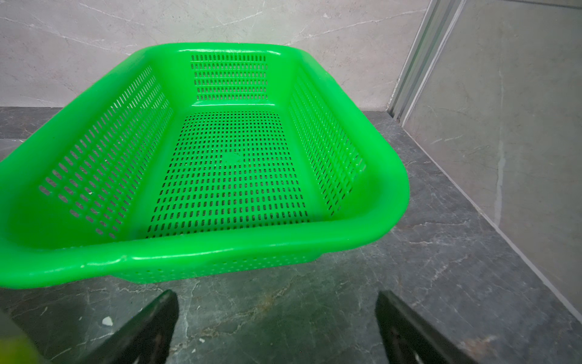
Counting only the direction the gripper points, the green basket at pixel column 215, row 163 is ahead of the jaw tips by 18.6 cm.
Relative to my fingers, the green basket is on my left.
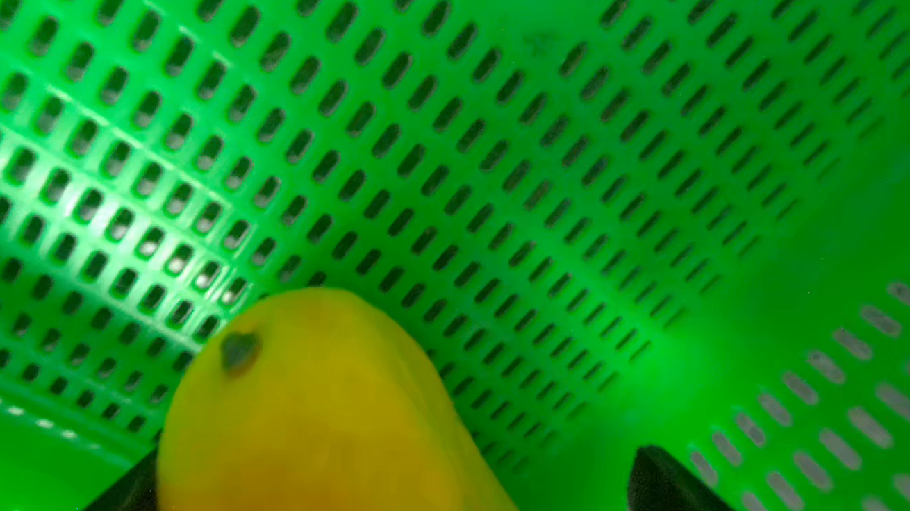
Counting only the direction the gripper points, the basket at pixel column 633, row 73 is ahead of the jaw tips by 3.6 cm.
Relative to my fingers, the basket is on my right.
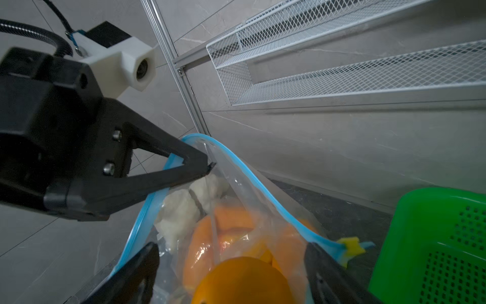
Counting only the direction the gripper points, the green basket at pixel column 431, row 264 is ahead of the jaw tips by 11.3 cm.
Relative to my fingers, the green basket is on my right.
